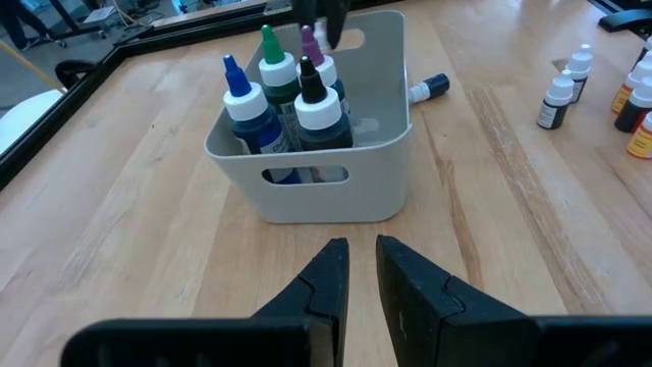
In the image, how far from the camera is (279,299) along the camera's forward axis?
6.6 cm

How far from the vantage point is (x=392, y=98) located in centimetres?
34.7

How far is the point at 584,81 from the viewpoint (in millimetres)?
278

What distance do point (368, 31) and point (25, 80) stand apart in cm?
398.3

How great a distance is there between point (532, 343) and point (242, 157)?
0.578 feet

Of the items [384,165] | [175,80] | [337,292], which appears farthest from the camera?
[175,80]

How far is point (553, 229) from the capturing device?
218 millimetres

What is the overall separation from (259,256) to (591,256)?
0.220 metres

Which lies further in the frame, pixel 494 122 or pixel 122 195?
pixel 122 195

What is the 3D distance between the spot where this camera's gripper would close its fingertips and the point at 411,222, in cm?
14.3

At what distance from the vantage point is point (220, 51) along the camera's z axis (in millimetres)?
535

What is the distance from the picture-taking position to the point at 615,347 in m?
0.036

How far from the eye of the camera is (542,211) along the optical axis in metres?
0.228

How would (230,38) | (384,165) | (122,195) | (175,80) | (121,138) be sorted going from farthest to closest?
(230,38), (175,80), (121,138), (122,195), (384,165)

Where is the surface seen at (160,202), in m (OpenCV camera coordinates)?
(-0.161, 0.015, 0.314)

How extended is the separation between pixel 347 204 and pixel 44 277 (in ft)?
0.882

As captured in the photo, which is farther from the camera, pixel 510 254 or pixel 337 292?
pixel 510 254

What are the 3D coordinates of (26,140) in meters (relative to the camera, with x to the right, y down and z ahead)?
(-0.393, -0.061, 0.426)

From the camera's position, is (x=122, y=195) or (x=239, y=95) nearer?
(x=239, y=95)

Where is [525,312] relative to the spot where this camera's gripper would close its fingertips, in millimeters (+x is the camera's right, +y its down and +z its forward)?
(103, 53, 78)

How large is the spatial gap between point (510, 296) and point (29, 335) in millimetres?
338

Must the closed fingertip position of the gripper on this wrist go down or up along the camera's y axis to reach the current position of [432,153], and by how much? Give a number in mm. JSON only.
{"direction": "up", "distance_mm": 48}

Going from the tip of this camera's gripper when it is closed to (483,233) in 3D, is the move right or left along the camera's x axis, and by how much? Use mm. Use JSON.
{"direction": "right", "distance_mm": 96}

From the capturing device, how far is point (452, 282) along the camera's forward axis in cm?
7.1

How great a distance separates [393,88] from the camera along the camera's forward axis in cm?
34.7

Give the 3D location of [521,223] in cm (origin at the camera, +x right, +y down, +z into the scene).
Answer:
(13.2, 2.5, 22.5)

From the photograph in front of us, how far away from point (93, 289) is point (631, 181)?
41.1 cm
